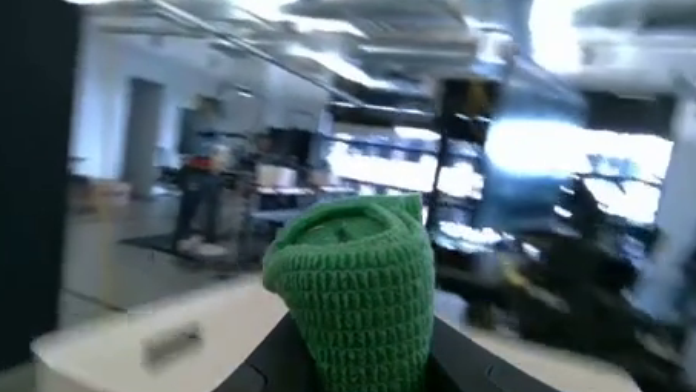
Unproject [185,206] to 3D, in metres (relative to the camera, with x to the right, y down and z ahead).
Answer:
(-1.266, 0.083, 3.767)

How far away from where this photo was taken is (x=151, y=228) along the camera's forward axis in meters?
4.110

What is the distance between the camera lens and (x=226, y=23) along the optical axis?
4400mm

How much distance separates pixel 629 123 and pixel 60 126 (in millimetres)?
3435

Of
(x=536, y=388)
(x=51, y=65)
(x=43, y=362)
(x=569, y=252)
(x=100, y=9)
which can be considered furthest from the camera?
(x=100, y=9)

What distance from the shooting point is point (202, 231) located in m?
3.753

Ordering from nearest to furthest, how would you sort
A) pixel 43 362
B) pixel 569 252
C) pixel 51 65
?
pixel 43 362, pixel 569 252, pixel 51 65

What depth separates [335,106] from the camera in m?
4.673

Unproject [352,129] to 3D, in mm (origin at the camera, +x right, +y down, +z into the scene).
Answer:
(30, -598, 4619)

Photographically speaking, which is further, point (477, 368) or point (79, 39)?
point (79, 39)

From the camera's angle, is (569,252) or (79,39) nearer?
(569,252)

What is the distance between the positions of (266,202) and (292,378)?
387.5cm

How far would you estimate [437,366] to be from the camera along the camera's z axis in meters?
0.075

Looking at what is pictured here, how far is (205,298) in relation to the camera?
426 millimetres

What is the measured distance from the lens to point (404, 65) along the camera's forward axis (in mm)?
4520

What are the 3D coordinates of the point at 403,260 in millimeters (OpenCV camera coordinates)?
(8, 10, 76)

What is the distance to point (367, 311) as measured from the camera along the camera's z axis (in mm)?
74

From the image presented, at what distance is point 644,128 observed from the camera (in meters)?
3.487

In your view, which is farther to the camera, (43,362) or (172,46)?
(172,46)

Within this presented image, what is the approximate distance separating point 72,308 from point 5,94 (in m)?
1.357

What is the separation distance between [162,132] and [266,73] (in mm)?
1083

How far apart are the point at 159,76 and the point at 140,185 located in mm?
964

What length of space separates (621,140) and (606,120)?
0.548ft
